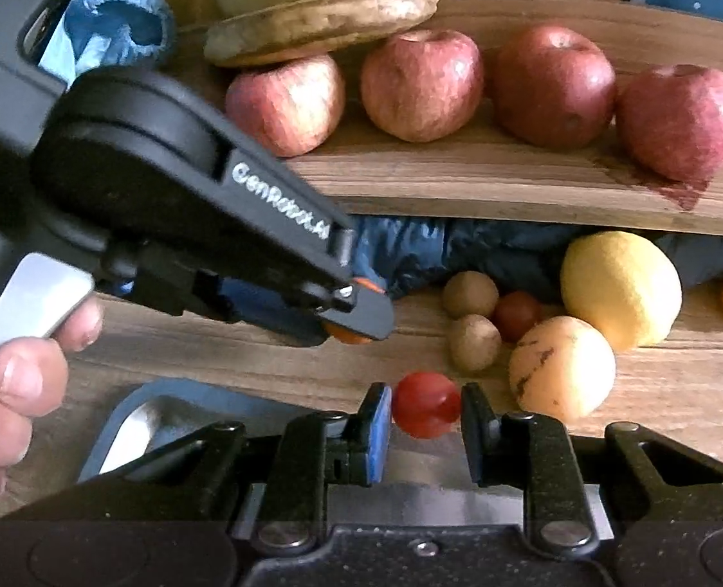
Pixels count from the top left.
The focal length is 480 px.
Work out whether the spot at pixel (495, 310) or the small glossy red tomato located at (426, 403) is the more distant one. Tell me briefly.
The spot at pixel (495, 310) is more distant.
Say the depth of the spot at pixel (62, 28). Round it. Tell me briefly.
Maybe 9 inches.
how far between the spot at pixel (462, 78) and the small glossy red tomato located at (426, 403)
Round it. Tell me briefly.
It's about 6 inches.
How far from the camera would you say the spot at pixel (256, 177) is? Round it. Tell me briefly.
The camera is 4 inches from the spot at pixel (256, 177).
